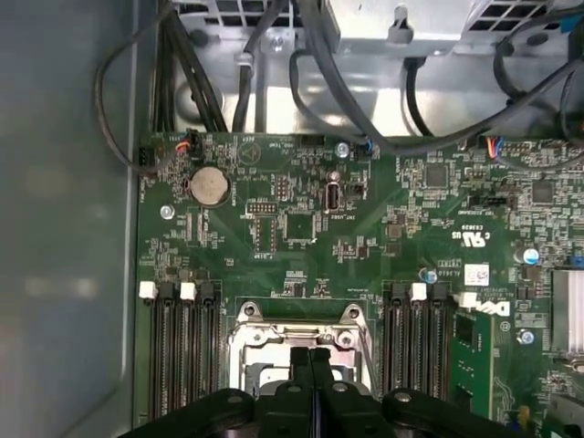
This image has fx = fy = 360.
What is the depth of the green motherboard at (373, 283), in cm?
18.8
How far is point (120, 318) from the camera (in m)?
0.186
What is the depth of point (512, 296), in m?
0.194
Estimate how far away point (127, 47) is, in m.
0.172
